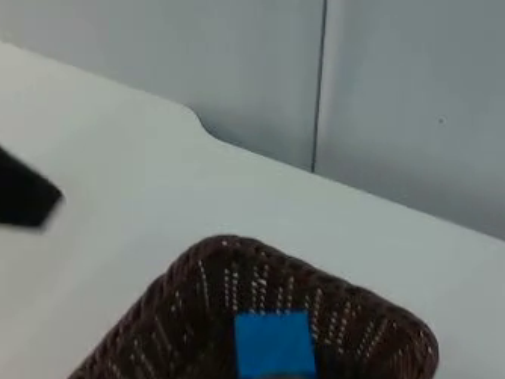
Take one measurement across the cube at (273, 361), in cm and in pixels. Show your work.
Real size: about 5.0 cm
Endpoints: (236, 363), (313, 359)
Apparent size = sqrt((313 - 236)^2 + (363 - 359)^2) = 77 px
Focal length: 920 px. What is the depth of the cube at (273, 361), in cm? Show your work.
Distance = focal length * real size / apparent size = 920 * 5.0 / 77 = 59.7 cm
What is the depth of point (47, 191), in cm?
41.1
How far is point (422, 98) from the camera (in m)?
0.745
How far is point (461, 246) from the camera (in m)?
0.762
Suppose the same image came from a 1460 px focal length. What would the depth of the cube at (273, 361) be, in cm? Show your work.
Distance = focal length * real size / apparent size = 1460 * 5.0 / 77 = 94.8 cm
